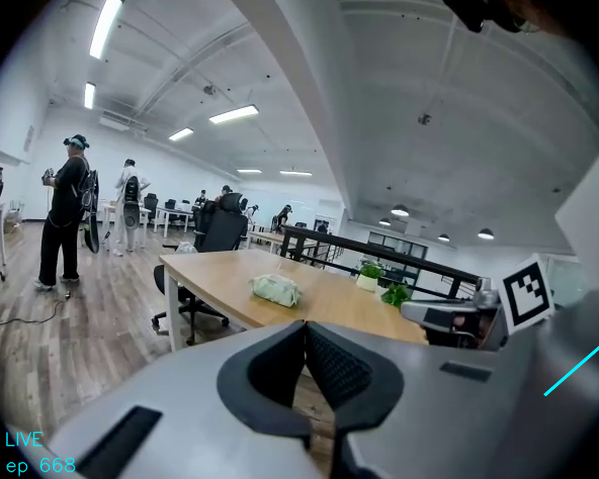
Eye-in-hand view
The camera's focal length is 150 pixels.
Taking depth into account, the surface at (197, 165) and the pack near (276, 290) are 6.28 meters apart.
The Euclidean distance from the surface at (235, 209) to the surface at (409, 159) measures 4.35 meters.
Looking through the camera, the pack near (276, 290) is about 0.48 meters away.
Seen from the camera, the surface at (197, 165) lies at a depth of 4.72 meters.
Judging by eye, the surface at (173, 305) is 0.60 meters from the camera.
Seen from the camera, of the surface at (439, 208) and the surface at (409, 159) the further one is the surface at (439, 208).
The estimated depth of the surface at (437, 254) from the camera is 5.25 meters.
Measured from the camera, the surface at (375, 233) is 6.34 meters away.
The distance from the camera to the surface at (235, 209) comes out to 1.24 meters.
